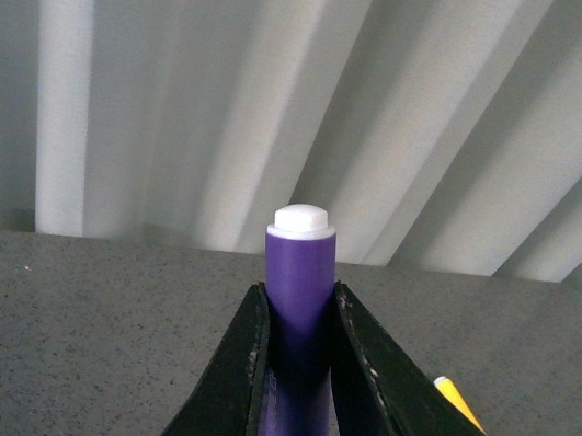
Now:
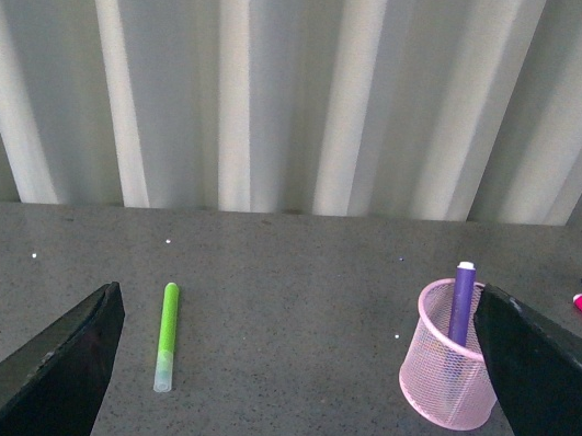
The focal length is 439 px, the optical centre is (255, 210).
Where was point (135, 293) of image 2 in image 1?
out of view
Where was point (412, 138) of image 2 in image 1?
[191, 127]
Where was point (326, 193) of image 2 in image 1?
[47, 198]
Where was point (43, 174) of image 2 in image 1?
out of view
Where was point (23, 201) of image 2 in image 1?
out of view
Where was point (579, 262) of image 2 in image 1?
[394, 328]
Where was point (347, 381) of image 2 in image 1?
out of view
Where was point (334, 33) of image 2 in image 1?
out of view
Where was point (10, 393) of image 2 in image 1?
on the gripper
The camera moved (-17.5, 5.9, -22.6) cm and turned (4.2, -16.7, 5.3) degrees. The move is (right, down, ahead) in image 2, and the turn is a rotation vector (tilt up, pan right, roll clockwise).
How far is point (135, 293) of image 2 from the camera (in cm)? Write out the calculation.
In image 1: out of view, so can't triangulate
Estimated depth ≈ 50.5 cm
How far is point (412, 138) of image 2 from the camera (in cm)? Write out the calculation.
In image 1: (191, 127)
Lens distortion: small
With the camera's turn undone = (191, 127) rotated by (-4.2, 16.7, -5.3) degrees = (314, 160)
Parallax in x = 314 - 412 = -98 px
Pixels from centre = 314 - 255 = 59 px
Depth = (focal length * move right - pixels from centre * move ahead) / parallax = (439 * (-17.5) - 59 * (-22.6)) / (-98) = (-7682.5 - (-1333.4)) / (-98) = -6349.1 / (-98) = 64.8 cm
